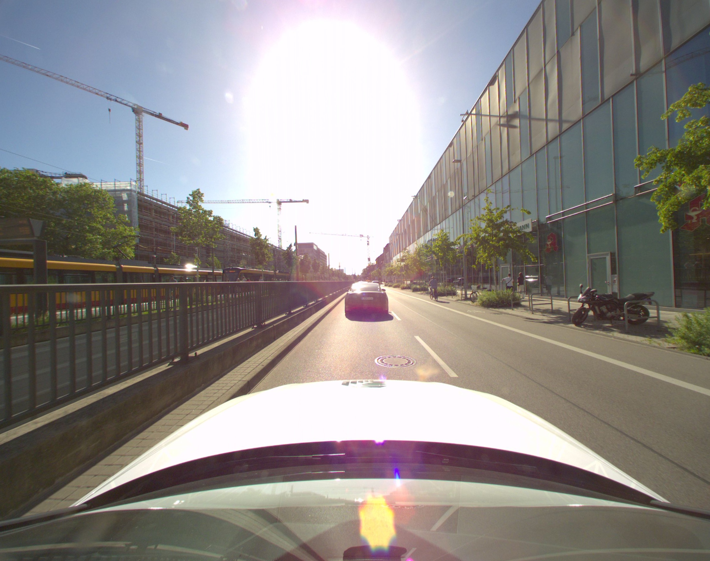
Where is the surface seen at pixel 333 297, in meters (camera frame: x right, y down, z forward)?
(-1.91, 1.31, 19.07)

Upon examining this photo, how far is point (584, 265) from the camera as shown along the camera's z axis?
1336cm

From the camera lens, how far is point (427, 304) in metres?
16.0

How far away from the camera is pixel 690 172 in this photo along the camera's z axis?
4983 mm

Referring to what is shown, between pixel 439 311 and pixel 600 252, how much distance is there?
8035 mm

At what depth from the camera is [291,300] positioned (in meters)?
8.47

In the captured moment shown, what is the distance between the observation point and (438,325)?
8.64m

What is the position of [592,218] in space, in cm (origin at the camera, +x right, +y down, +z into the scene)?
(1122, -288, 1281)

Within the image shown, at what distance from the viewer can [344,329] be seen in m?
8.04

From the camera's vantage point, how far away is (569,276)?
47.1 feet

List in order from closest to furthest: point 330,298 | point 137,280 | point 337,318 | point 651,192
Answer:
point 137,280 → point 651,192 → point 337,318 → point 330,298

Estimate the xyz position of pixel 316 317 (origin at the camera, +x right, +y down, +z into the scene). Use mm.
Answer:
(-1613, 1399, 9797)

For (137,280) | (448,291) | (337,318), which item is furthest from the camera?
(448,291)

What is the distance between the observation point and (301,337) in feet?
22.7

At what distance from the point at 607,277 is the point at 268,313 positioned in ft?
48.1

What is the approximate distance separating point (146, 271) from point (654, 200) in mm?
28728

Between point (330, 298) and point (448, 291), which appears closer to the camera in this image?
point (330, 298)

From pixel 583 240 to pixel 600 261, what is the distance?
1413 mm

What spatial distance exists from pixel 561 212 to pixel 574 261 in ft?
9.31

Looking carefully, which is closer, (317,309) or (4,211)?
(317,309)

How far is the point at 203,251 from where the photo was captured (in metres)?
76.3

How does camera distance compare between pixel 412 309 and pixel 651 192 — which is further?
pixel 412 309

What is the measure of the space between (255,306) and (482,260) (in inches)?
578
